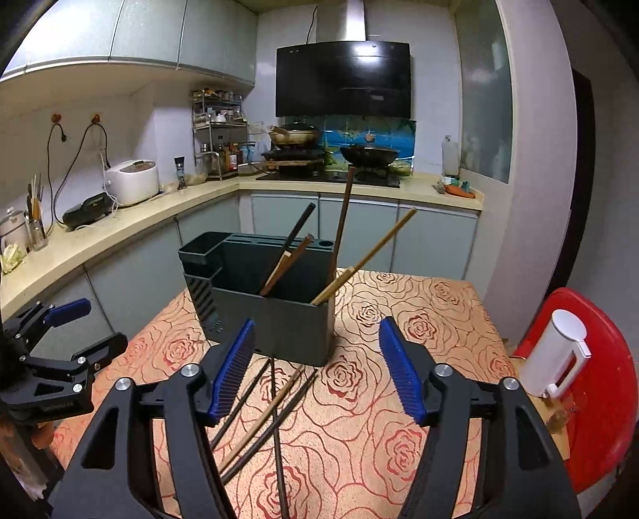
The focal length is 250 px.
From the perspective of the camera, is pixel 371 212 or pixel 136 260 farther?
pixel 371 212

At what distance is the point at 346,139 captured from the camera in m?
1.45

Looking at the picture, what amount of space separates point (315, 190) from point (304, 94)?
0.74 meters

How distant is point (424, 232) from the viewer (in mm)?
1031

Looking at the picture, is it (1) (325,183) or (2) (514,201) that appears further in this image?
(1) (325,183)

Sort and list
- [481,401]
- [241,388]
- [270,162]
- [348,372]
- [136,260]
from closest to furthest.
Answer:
[481,401] < [241,388] < [348,372] < [136,260] < [270,162]

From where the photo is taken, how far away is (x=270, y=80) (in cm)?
136.6

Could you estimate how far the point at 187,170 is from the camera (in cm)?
125.0

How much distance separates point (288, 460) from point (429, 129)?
65.20 inches

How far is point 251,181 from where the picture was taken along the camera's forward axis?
1.22m

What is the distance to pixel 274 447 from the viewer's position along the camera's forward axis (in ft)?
0.71

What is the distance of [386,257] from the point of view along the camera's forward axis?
1.14 metres

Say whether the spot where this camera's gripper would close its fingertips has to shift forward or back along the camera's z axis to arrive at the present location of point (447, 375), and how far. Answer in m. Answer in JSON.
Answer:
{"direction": "back", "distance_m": 0.059}

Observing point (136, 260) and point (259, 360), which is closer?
point (259, 360)

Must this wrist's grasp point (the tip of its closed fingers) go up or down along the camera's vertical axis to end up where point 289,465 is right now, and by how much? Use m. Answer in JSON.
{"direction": "down", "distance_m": 0.181}

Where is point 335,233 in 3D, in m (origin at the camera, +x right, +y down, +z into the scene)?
(0.088, -0.136, 1.163)

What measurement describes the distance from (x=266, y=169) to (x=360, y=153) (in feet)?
2.47

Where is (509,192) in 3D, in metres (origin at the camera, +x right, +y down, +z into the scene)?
(0.663, -0.240, 0.629)

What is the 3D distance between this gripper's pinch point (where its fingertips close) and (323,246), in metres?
0.18

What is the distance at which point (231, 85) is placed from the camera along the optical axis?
125.5cm

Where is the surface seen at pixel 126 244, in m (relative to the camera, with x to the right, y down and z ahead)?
(-0.614, -0.055, 0.616)

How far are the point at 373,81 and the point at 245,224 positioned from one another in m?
1.13

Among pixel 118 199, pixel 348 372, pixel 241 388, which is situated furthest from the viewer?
pixel 118 199

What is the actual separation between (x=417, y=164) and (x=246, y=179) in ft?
3.45

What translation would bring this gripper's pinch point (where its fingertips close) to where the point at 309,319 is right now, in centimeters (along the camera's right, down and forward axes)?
(-1.0, 3.1, 15.8)

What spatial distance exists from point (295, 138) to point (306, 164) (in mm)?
191

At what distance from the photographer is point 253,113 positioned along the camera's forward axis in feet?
4.93
